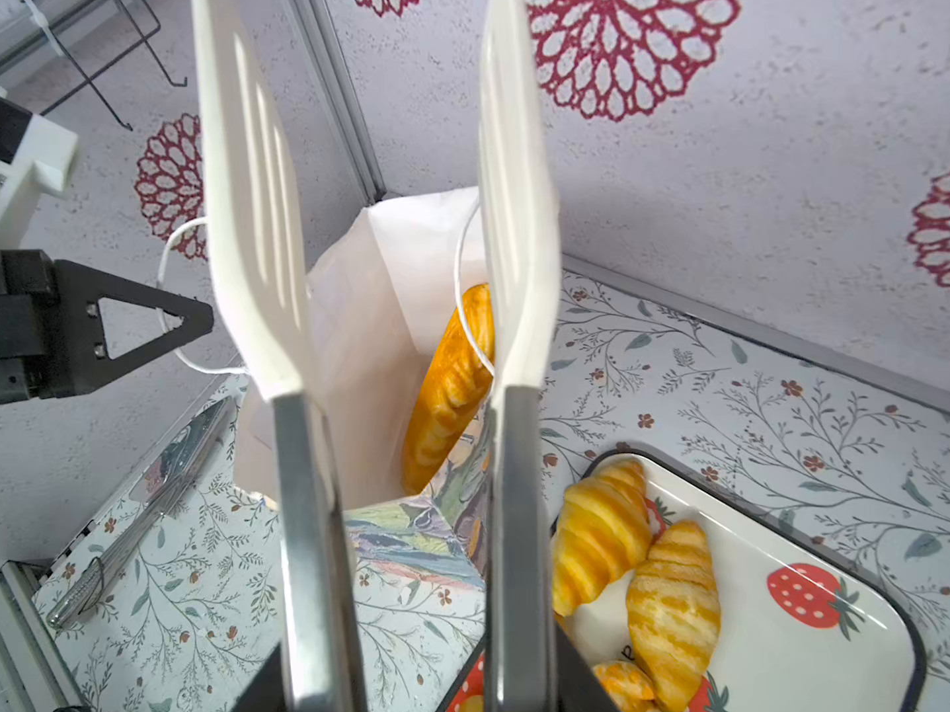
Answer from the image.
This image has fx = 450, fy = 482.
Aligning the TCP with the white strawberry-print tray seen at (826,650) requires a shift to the right.
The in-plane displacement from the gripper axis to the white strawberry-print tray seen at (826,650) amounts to 32.3 centimetres to the right and 25.1 centimetres down.
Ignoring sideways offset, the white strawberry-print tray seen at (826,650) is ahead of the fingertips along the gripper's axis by 16.2 centimetres.
